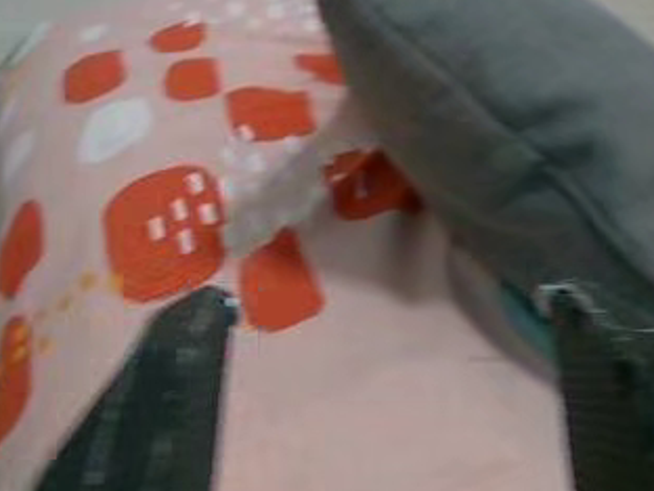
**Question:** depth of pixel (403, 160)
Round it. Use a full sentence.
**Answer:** The distance between the lens and pixel (403, 160) is 36 centimeters.

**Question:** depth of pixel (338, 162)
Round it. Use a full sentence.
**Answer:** The distance between the lens and pixel (338, 162) is 46 centimeters.

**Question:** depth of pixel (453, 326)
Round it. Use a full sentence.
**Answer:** The distance between the lens and pixel (453, 326) is 39 centimeters.

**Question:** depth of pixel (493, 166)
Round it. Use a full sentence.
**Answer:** The distance between the lens and pixel (493, 166) is 32 centimeters.

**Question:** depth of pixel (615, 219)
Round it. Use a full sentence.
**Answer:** The distance between the lens and pixel (615, 219) is 32 centimeters.

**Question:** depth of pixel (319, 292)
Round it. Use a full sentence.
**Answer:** The distance between the lens and pixel (319, 292) is 39 centimeters.

